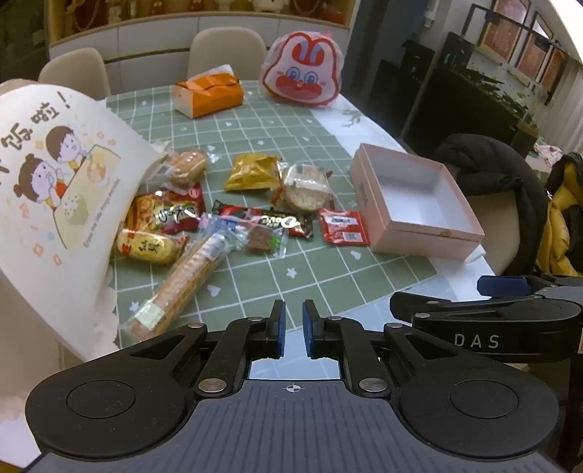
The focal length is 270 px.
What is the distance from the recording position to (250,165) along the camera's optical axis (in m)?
0.421

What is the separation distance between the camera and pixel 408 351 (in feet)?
0.243

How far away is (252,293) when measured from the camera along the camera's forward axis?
318mm

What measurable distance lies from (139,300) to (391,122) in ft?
8.490

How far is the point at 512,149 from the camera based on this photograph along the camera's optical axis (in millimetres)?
615

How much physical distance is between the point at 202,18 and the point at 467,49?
2103 mm

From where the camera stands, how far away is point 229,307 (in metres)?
0.300

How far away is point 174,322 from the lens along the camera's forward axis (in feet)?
0.901

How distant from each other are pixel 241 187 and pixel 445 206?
0.394m

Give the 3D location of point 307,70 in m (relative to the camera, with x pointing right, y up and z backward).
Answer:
(0.038, 0.435, -0.598)

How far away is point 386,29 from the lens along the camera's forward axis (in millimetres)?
2213

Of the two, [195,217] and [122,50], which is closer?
[195,217]

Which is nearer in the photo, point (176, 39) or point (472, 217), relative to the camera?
point (472, 217)

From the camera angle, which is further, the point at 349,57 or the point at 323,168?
the point at 349,57

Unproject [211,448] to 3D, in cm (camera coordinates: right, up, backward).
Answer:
(-1.5, -4.0, -3.9)

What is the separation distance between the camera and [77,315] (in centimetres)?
21.2

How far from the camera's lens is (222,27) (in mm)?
1006

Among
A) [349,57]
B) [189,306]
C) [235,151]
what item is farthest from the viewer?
[349,57]

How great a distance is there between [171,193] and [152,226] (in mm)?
71

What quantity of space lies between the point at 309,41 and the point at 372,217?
49.5cm

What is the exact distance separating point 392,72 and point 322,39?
189.4 centimetres

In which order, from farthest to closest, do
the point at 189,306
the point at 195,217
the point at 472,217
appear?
1. the point at 472,217
2. the point at 195,217
3. the point at 189,306

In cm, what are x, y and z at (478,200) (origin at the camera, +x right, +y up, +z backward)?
(58.4, 12.6, -70.4)
